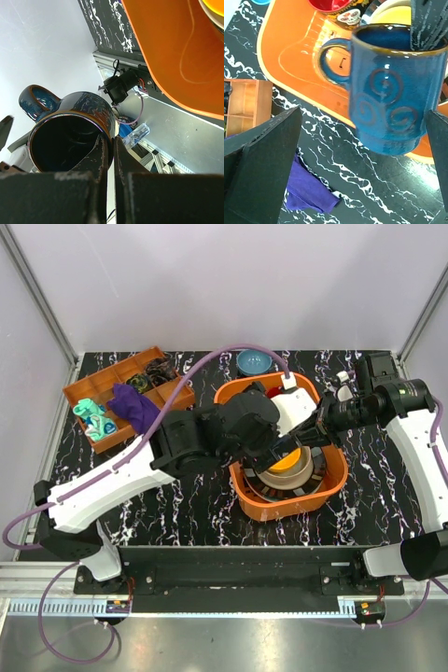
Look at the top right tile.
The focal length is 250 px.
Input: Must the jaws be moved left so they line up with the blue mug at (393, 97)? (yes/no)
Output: No.
